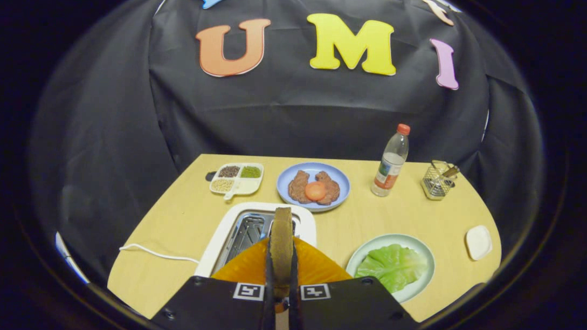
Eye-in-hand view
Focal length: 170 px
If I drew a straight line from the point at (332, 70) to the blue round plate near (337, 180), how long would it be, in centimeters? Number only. 49.0
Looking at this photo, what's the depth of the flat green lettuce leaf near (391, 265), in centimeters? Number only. 23.5
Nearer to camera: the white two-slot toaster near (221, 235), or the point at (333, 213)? white two-slot toaster near (221, 235)
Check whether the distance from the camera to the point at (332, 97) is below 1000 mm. Yes
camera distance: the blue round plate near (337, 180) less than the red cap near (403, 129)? No
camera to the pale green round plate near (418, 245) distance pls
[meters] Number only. 0.269
